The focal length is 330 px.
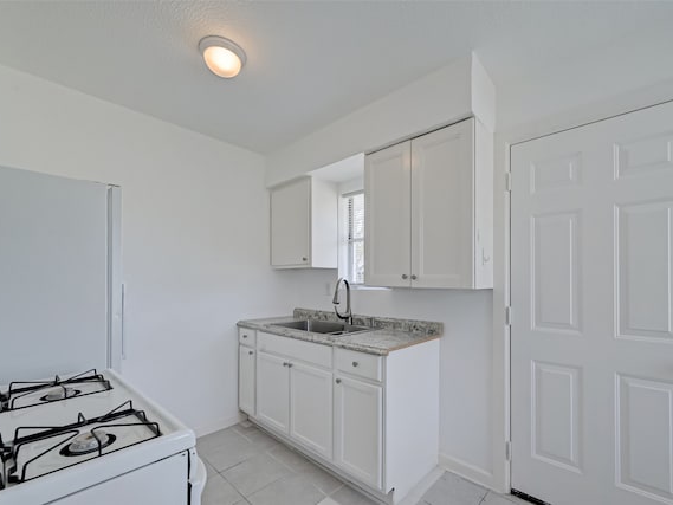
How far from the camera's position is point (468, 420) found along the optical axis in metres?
2.05

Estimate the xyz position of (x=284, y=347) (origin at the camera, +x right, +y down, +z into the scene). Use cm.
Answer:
(-38, 70, 245)

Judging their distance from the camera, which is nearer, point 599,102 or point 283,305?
point 599,102

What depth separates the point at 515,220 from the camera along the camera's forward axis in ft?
6.27

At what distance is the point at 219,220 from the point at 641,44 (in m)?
2.93

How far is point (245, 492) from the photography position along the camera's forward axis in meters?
1.99

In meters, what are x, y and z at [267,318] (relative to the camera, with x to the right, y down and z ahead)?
(-0.65, 0.63, 3.17)

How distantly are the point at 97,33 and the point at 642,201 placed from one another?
2775 mm

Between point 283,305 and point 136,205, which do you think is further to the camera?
point 283,305

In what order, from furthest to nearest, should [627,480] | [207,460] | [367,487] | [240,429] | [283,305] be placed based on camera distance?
[283,305] → [240,429] → [207,460] → [367,487] → [627,480]

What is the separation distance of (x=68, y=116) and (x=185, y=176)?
0.77 m

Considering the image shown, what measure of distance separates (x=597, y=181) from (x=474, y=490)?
1878 millimetres

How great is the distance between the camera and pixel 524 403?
1840 millimetres

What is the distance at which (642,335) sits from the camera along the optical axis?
58.5 inches

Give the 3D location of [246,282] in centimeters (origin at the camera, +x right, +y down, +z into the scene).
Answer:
(-82, 27, 308)

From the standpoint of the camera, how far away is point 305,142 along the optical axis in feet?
9.12

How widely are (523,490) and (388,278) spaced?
4.68 feet

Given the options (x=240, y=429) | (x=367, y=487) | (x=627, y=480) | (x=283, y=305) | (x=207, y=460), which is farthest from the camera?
(x=283, y=305)

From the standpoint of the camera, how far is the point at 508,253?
6.30ft

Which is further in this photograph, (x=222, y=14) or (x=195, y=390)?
(x=195, y=390)

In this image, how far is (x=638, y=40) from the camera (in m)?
1.51

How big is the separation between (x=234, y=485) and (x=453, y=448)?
1.40 m

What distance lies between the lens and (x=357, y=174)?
2811 mm
